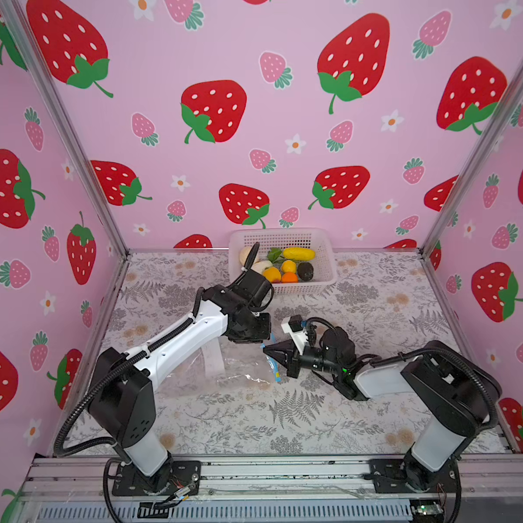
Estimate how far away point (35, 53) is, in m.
0.749
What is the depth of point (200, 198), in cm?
110.5
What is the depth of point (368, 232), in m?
1.218
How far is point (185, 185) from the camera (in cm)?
106.6
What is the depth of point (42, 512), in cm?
72.0
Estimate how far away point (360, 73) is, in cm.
81.4
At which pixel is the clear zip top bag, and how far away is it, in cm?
(235, 368), 93.8 cm
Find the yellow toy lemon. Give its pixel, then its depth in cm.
(288, 266), 113.0 cm
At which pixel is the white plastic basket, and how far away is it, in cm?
(320, 239), 115.0 cm
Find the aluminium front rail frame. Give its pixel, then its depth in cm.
(508, 487), 74.2 cm
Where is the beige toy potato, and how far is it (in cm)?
(243, 253), 115.8 cm
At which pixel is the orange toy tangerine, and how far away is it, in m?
(288, 276), 1.110 m
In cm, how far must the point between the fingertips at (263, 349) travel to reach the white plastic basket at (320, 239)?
50.1
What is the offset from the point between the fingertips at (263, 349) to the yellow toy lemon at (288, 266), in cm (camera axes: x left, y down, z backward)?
-9.5, -22.9, -29.5
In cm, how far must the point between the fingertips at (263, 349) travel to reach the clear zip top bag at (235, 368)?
15.2
